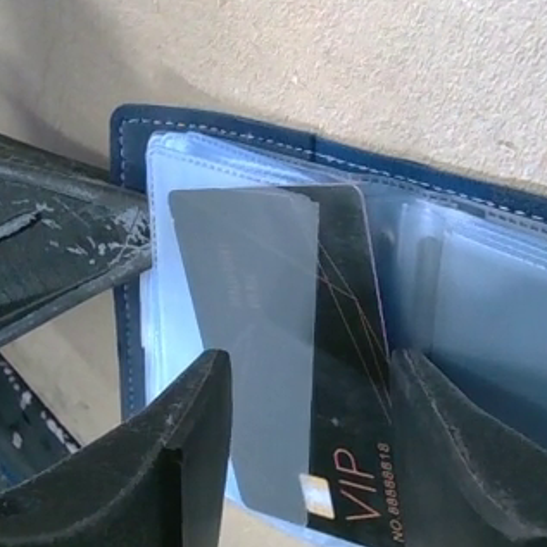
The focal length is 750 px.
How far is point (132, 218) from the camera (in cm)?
17.9
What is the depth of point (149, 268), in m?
0.185
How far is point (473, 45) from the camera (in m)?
0.129
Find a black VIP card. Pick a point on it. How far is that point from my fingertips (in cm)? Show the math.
Where the fingertips would meet: at (309, 363), depth ~ 15.0 cm
Black VIP card: at (270, 240), depth ~ 16.0 cm
Forward = object depth - fingertip depth = 16.0 - 15.0 = 1.0 cm
Right of the fingertips ~ -0.9 cm
Down from the fingertips ~ -2.5 cm
Distance = sqrt(forward**2 + right**2 + down**2) = sqrt(1.0**2 + (-0.9)**2 + (-2.5)**2) = 2.8 cm
